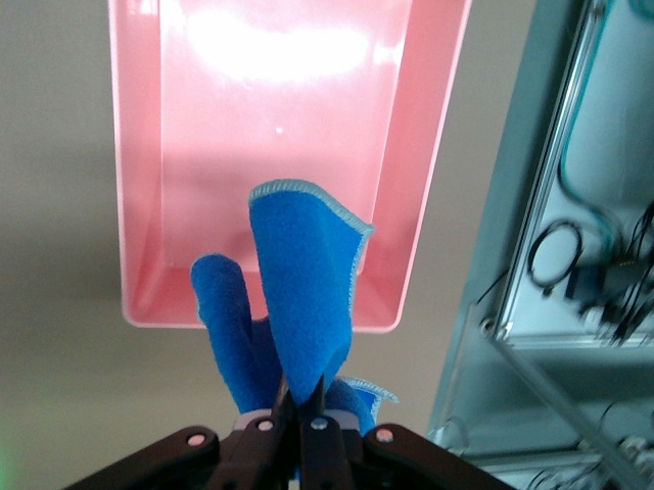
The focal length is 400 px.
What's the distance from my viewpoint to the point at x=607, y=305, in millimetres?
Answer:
1393
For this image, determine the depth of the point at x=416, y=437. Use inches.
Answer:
4.3
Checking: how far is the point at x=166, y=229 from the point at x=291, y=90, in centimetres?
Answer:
18.5
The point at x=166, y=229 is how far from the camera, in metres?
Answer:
0.397
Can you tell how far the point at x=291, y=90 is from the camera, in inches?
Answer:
14.6
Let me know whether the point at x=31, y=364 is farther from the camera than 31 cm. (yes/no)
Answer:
Yes.
